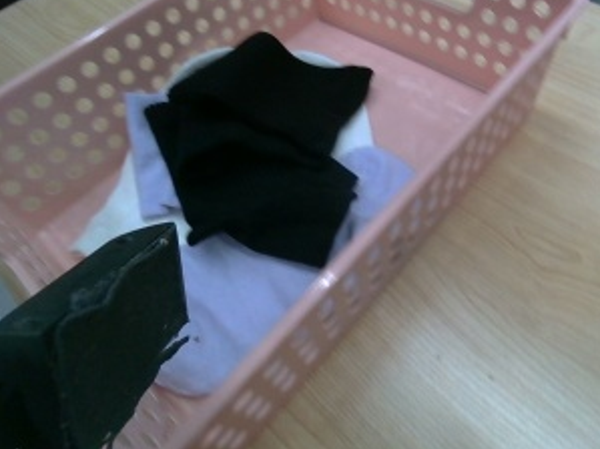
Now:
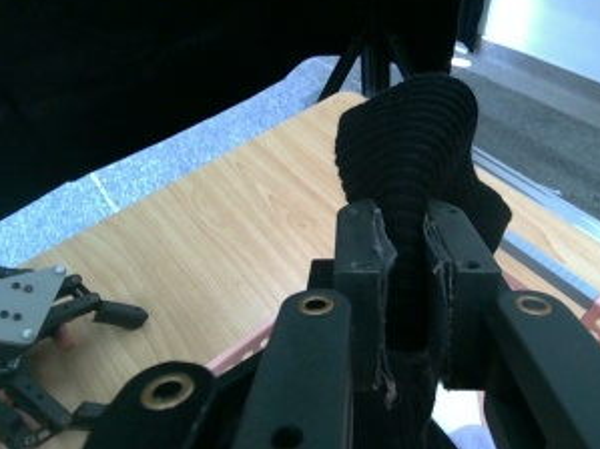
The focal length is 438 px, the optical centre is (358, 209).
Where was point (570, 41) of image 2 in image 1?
out of view
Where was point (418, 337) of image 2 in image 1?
moved
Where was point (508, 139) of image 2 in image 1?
hidden
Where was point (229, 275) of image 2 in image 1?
hidden
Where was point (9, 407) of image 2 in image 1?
out of view
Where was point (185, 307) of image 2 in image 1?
hidden
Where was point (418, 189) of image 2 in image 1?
moved
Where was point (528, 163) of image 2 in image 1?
hidden
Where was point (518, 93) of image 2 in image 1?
out of view
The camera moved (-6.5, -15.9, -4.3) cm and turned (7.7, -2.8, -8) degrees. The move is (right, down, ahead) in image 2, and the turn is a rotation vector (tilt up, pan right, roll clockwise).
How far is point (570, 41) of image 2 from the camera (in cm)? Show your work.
Match in image 1: out of view, so can't triangulate
Depth ≈ 148.3 cm
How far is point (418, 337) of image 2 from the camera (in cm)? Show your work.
Match in image 1: it moved, so can't triangulate
Depth ≈ 9.5 cm
